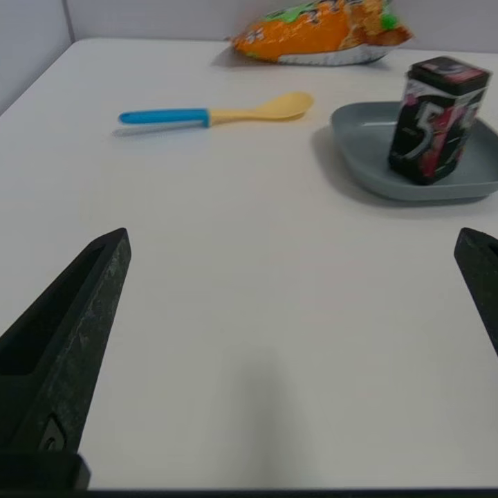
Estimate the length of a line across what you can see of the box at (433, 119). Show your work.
Physical size ~ 5.1 cm
Edges: (401, 108), (469, 133)
Apparent size = sqrt((469 - 401)**2 + (133 - 108)**2) = 72 px
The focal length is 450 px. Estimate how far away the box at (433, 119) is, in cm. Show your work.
Distance = focal length * physical size / apparent size = 450 * 5.1 / 72 = 31.9 cm
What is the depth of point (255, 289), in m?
0.255
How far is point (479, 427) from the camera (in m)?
0.196
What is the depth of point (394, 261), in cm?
27.5
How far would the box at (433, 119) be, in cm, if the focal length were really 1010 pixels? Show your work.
Distance = focal length * physical size / apparent size = 1010 * 5.1 / 72 = 71.5 cm
